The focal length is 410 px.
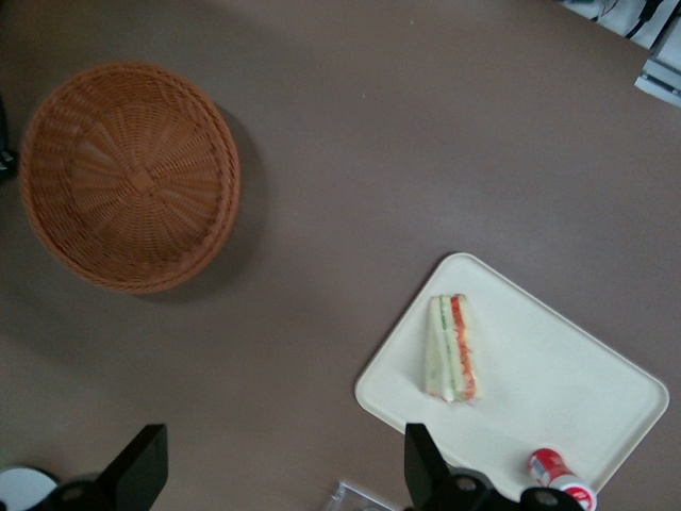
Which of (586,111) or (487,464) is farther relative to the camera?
(487,464)

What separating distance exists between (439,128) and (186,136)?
0.338m

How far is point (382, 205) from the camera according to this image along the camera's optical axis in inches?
22.13

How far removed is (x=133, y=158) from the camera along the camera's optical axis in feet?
1.833

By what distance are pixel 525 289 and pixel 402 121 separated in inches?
11.04

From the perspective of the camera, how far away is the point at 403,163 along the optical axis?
55.4cm

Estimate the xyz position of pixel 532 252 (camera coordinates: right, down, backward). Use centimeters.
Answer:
(25.6, -1.1, -55.6)

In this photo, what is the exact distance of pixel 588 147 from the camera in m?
0.537

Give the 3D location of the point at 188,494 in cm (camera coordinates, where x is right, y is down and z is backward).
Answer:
(-23.5, 35.6, -62.5)

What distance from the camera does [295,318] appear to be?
0.587m

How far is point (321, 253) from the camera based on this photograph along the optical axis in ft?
1.884

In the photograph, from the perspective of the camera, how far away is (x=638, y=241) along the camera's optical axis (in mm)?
546

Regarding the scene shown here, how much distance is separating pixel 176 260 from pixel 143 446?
18.37 inches

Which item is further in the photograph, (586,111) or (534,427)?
(534,427)

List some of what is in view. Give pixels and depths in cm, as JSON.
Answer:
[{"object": "cream tray", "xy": [553, 395], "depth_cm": 57.4}, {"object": "sandwich", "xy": [452, 349], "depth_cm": 56.8}, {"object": "round reddish-brown wicker basket", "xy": [129, 176], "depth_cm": 56.1}]

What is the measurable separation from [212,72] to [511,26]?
0.397 meters

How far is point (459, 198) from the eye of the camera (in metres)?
0.555
